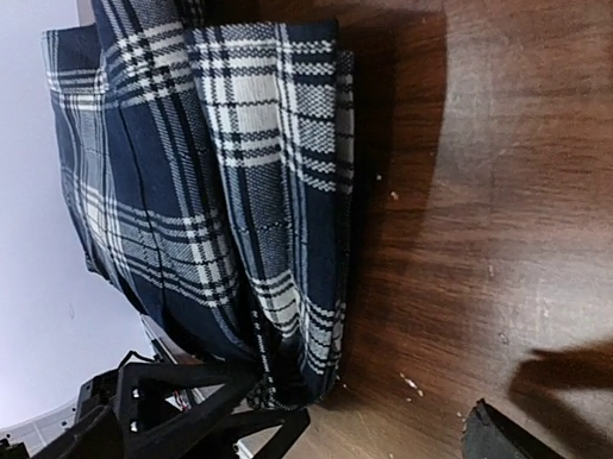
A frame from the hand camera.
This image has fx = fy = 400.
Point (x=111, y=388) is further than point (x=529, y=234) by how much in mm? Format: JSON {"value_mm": 107}
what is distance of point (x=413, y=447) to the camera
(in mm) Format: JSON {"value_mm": 140}
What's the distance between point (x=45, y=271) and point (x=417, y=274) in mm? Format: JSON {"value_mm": 761}
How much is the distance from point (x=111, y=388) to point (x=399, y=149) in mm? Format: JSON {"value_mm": 189}
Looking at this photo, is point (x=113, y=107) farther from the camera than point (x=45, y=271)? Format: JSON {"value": false}
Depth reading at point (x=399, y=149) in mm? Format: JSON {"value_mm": 108}
